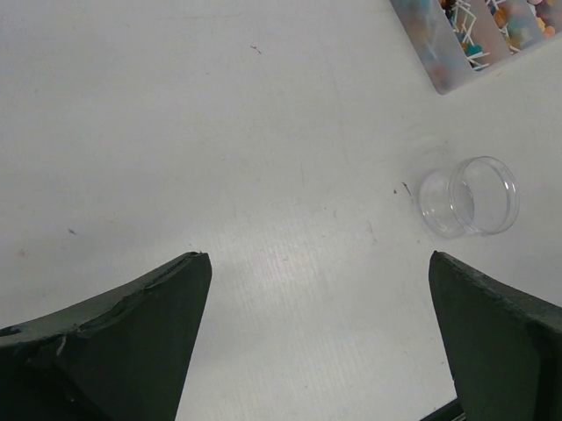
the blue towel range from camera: blue towel not visible
real distance the jar at column 468, row 196 to the spot at pixel column 118, row 147: 37.3 centimetres
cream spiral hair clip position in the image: not visible
